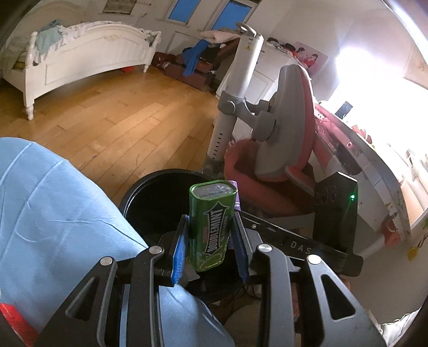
the depth at the green gum tin at <211, 226>? -> around 10.5 cm
Which sits in front relative to the camera, point <205, 68> or point <128, 129>? -> point <128, 129>
What is the depth value of point <196, 117>? -> around 157.0 cm
For this image, determine the depth of point <139, 248>. -> around 12.0 cm
Need depth of point <320, 233> from the camera. -> around 15.7 cm
If you stretched a string from point <196, 117> straight to the green gum tin at <211, 226>, how long would it be? -> around 160.5 cm
camera to point <212, 87> distance pls -> around 248.5 cm
